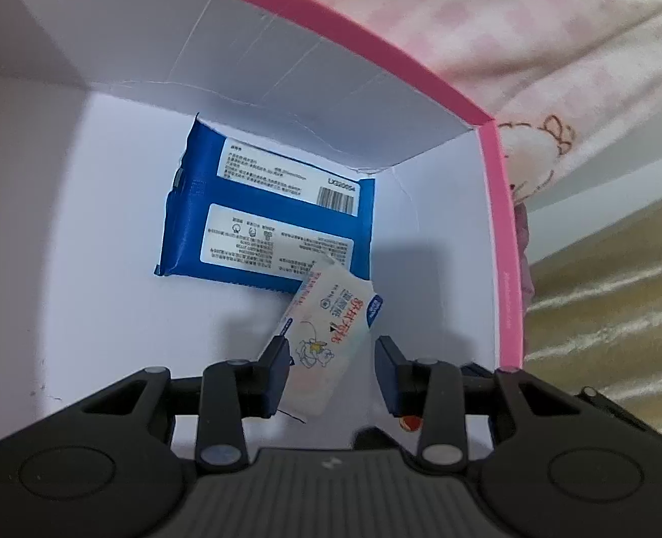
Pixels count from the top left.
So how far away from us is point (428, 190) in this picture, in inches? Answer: Around 8.9 inches
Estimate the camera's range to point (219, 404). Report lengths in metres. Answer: Around 0.080 metres
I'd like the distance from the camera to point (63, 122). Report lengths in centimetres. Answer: Around 13.0 centimetres
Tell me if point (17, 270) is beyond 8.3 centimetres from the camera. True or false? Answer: True
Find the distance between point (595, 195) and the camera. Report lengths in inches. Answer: Around 27.1 inches
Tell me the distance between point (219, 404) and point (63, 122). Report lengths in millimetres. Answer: Around 146 millimetres
